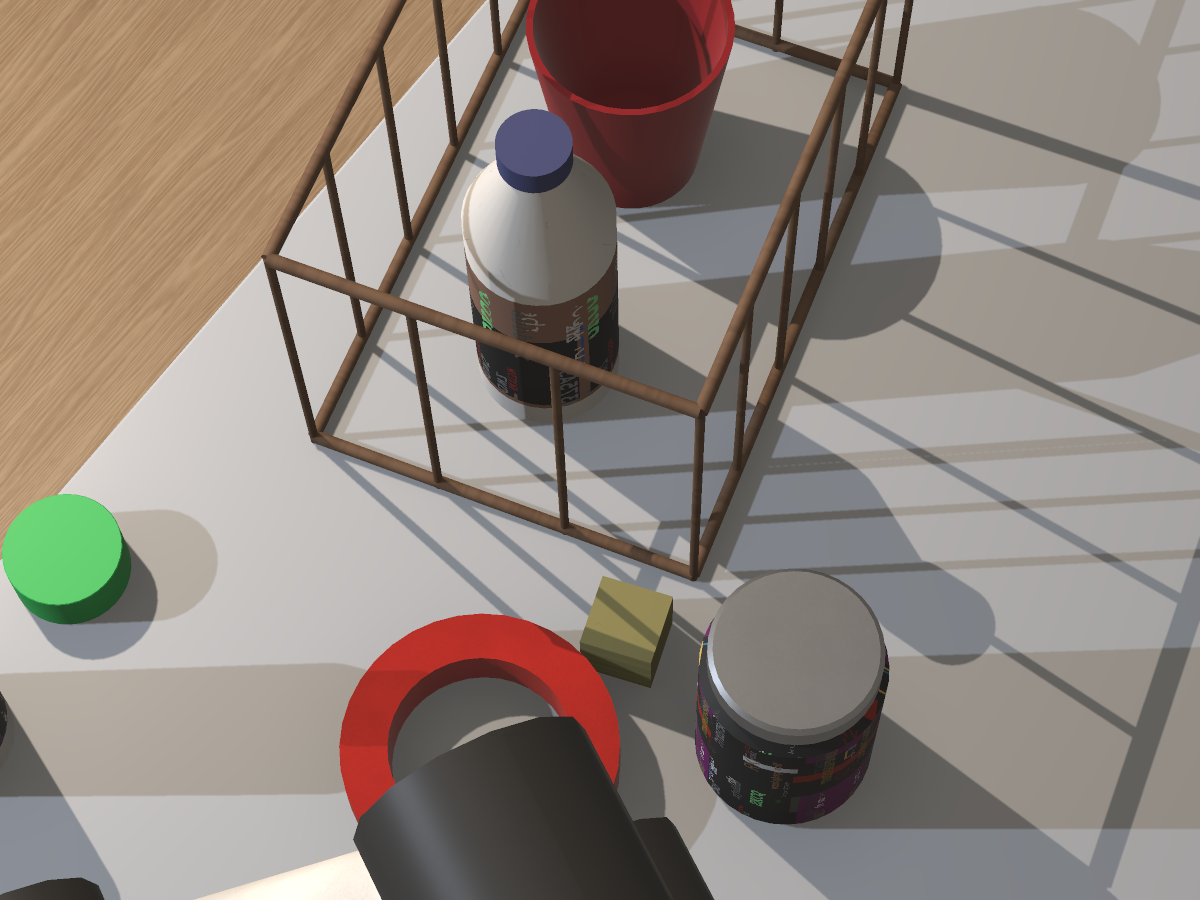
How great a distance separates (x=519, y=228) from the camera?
42.83 inches

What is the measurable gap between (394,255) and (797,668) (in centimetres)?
31.2

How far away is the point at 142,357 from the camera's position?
2.06m

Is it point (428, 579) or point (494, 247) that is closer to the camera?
point (494, 247)

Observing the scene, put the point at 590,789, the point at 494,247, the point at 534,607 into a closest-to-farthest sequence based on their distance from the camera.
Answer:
1. the point at 590,789
2. the point at 494,247
3. the point at 534,607

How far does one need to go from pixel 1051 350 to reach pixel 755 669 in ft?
0.86

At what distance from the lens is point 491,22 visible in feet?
4.17

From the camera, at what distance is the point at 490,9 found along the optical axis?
126.1cm

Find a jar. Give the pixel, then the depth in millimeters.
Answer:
(789, 695), 1049 millimeters

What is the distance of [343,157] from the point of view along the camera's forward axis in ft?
6.97

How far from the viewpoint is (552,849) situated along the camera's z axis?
0.79 metres

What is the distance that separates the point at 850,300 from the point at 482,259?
0.21 metres

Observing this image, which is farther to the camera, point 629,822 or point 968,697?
point 968,697

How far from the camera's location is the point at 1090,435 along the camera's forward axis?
121.7cm

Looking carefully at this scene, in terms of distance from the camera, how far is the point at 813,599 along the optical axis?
1.06m

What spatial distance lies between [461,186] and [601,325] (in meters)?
0.14

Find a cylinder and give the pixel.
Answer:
[66, 559]

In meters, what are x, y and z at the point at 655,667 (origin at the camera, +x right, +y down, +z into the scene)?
(0.023, 0.092, 1.167)

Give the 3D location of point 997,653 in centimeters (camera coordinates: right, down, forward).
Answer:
(16.9, 8.7, 117.6)
